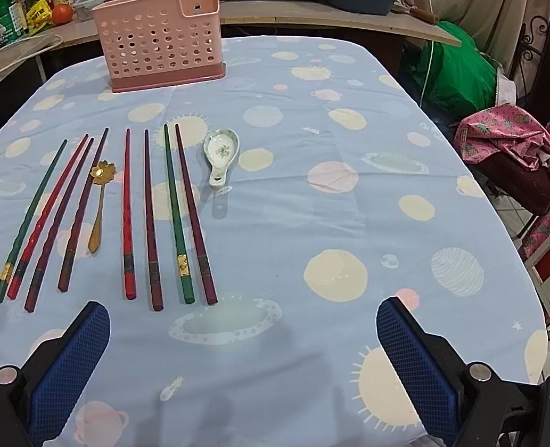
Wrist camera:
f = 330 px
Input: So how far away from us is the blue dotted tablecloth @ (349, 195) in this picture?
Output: Its depth is about 295 mm.
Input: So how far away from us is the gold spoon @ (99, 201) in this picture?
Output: Its depth is about 290 mm.
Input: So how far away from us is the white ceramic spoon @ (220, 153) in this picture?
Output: Its depth is about 332 mm.
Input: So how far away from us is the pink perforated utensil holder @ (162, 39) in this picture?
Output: Its depth is about 400 mm.
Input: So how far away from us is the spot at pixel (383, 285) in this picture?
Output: Its depth is about 235 mm.
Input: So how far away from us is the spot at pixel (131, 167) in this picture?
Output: Its depth is about 323 mm.
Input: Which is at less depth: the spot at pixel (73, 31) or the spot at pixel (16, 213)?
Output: Looks like the spot at pixel (16, 213).
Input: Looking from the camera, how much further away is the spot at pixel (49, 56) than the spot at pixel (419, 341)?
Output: 597 mm behind.
